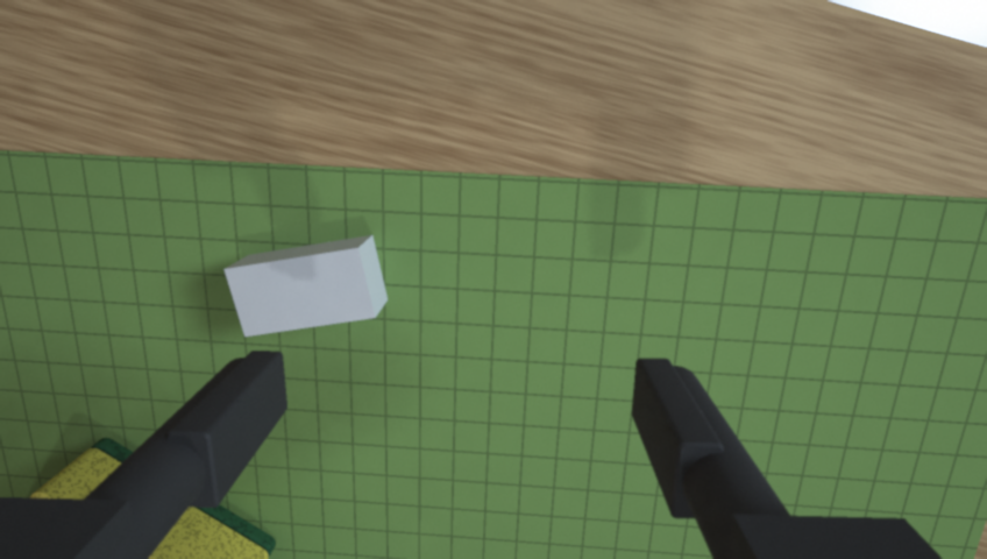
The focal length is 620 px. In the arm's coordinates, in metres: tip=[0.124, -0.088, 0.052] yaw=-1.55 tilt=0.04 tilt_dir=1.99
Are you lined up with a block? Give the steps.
Block: at (307, 285)
Spot straight below the gripper: (481, 296)
Offset right in the image ≈ -0.051 m
Offset up in the image ≈ 0.007 m
Image right, in the arm's axes = (cos(yaw), sin(yaw)) = (cos(-1.55), sin(-1.55)) = (0.021, -1.000)
Image up, in the arm's axes = (-sin(yaw), cos(yaw)) = (1.000, 0.021)
Move = offset right × image right + offset up × image up = -0.051 × (0.021, -1.000) + 0.007 × (1.000, 0.021) = (0.006, 0.051) m
Target = tip + move = (0.124, -0.088) + (0.006, 0.051) = (0.130, -0.037) m
Distance to move = √(0.006² + 0.051²) = 0.051 m
Lined up (within 0.02 m)? 0.051 ≥ 0.02, so no
